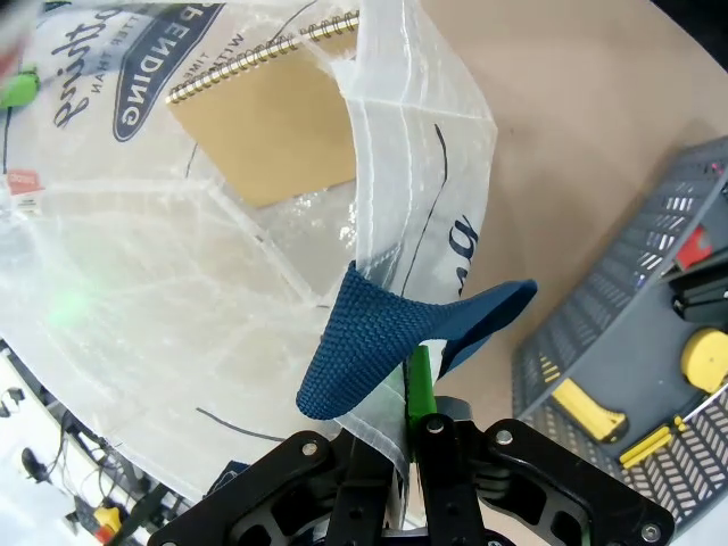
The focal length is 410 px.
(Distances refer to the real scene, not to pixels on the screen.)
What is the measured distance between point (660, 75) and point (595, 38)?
71 mm

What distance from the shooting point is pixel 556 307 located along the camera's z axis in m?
0.344

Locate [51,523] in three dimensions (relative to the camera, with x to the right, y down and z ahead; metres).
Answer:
(-0.799, 0.621, 0.686)

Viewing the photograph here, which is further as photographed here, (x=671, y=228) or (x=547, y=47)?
(x=547, y=47)

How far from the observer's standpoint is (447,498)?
0.252 feet

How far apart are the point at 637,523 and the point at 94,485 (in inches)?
39.40

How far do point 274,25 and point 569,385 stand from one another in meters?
0.448

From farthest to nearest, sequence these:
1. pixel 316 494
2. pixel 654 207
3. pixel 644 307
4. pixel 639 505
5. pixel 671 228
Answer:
pixel 644 307 > pixel 654 207 > pixel 671 228 > pixel 316 494 > pixel 639 505

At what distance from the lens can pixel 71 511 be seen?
712mm

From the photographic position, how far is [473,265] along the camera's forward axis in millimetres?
355

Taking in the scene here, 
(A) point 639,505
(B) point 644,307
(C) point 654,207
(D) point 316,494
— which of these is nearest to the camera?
(A) point 639,505

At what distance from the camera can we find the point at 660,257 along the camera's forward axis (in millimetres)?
206

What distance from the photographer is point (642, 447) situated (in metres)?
0.341

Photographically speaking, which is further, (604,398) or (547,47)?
(604,398)

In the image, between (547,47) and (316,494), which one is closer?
(316,494)

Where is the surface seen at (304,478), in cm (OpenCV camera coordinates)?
(-1.4, 4.6, 8.8)

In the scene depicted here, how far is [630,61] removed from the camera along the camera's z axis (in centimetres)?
27.9

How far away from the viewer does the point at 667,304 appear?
315mm

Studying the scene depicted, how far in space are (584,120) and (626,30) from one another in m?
0.108

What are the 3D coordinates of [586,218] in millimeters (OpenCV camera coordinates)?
(194, -54, 322)

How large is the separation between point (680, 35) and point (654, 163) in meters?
0.141

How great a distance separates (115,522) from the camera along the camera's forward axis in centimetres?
66.5

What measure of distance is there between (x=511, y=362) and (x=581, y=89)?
0.257 metres
